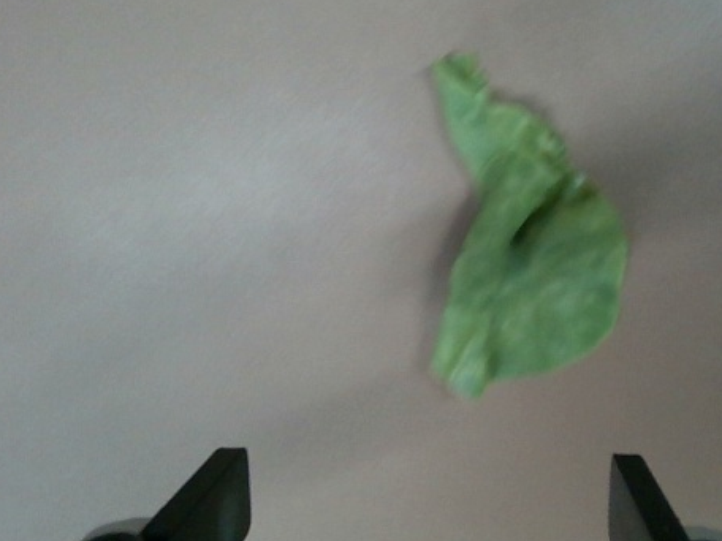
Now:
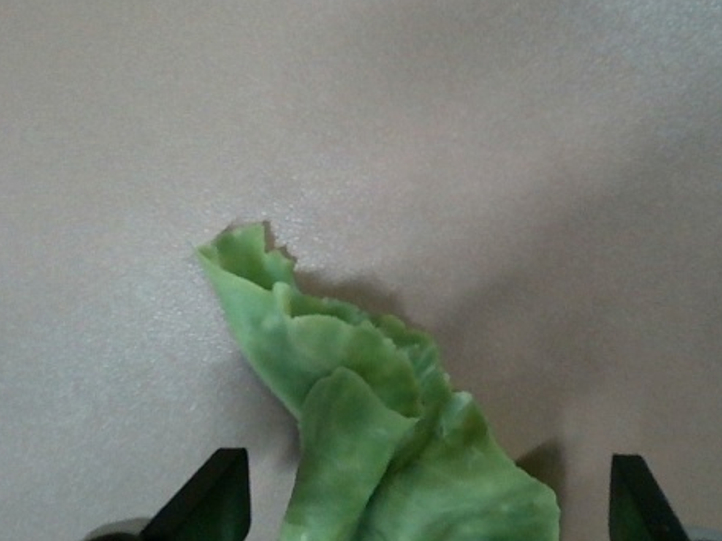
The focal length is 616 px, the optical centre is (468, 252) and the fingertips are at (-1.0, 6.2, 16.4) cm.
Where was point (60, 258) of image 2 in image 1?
[337, 66]
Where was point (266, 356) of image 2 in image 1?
[466, 133]
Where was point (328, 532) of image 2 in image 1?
[496, 240]
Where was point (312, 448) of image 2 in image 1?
[492, 189]
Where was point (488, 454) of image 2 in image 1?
[597, 205]
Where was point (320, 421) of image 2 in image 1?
[499, 175]
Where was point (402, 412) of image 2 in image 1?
[551, 173]
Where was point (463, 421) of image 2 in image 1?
[580, 190]
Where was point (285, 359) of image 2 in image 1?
[478, 137]
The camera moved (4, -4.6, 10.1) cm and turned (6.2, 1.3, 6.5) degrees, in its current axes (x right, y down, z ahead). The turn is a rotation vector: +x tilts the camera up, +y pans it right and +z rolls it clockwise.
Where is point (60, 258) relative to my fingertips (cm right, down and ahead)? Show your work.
In image 1: (337, 66)
Lens distortion: small
With the camera's turn undone = (337, 66) rotated by (-6.2, -1.3, -6.5) degrees = (310, 152)
Parallax in x = 310 - 60 = 250 px
Pixels from centre = 310 - 468 = -158 px
Depth = (focal length * move right - pixels from centre * move ahead) / parallax = (616 * 4 - (-158) * 10.1) / 250 = (2464 - (-1595.8)) / 250 = 4059.8 / 250 = 16.2 cm
Right of the camera: about -10.9 cm
Down from the camera: about 0.2 cm
From the fingertips = (right, down, depth) - fingertips = (-10.9, 0.2, 16.2) - (-1.0, 6.2, 16.4) = (-9.9, -6.0, -0.2) cm
If I closed now, would that point be between the fingertips? no
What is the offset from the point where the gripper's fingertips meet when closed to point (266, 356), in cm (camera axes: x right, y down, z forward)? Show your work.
In image 1: (466, 133)
Lens distortion: small
With the camera's turn undone = (466, 133) rotated by (-6.2, -1.3, -6.5) degrees = (443, 203)
Parallax in x = 443 - 266 = 177 px
Pixels from centre = 443 - 468 = -25 px
Depth = (focal length * move right - pixels from centre * move ahead) / parallax = (616 * 4 - (-25) * 10.1) / 177 = (2464 - (-252.5)) / 177 = 2716.5 / 177 = 15.3 cm
Right of the camera = (x - centre x) * depth / focal length = (266 - 468) * 15.3 / 616 = -5.0 cm
Down from the camera = (y - centre y) * depth / focal length = (356 - 252) * 15.3 / 616 = 2.6 cm
From the fingertips = (right, down, depth) - fingertips = (-5.0, 2.6, 15.3) - (-1.0, 6.2, 16.4) = (-4.0, -3.6, -1.1) cm
If I closed now, would that point be between the fingertips? no
